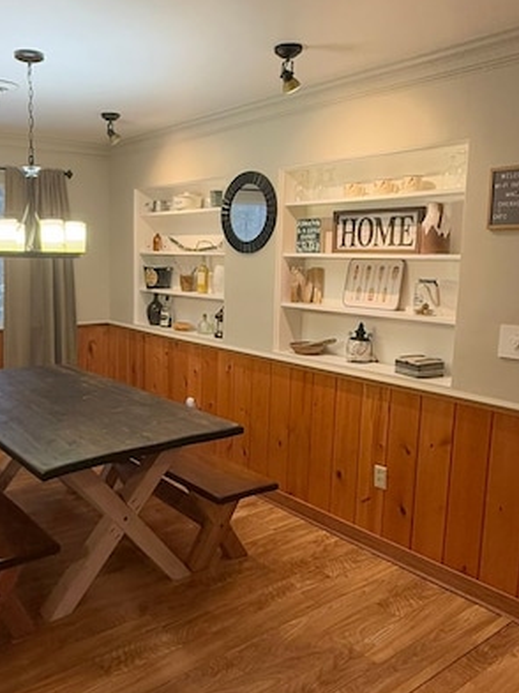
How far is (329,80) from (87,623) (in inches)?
110

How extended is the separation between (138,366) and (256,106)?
228cm

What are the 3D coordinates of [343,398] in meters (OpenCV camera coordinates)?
(0.42, 0.27, 3.38)

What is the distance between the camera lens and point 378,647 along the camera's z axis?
8.10 ft

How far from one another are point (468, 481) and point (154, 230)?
3110mm

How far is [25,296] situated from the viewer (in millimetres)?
4623

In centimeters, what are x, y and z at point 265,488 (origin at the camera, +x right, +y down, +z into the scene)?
(1, 66, 294)

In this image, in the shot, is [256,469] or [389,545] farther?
[256,469]

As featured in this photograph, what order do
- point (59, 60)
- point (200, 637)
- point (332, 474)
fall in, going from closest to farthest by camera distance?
point (200, 637) < point (59, 60) < point (332, 474)

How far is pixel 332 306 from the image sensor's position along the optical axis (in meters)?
3.48

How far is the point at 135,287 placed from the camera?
16.3 ft

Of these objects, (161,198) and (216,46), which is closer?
(216,46)

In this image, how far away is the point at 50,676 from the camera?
214 centimetres

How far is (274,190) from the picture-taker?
3.64 meters

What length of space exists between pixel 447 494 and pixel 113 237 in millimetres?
3398

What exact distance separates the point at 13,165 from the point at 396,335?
3163mm

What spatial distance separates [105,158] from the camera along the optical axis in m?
5.06

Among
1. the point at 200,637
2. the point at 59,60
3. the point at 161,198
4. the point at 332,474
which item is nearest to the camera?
the point at 200,637

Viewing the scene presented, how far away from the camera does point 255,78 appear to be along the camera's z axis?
326cm

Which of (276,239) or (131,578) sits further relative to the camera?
(276,239)

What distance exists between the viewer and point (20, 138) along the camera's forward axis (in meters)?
4.51

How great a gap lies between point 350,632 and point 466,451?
92cm

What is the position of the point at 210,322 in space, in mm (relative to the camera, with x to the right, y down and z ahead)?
(-372, -175, 4452)
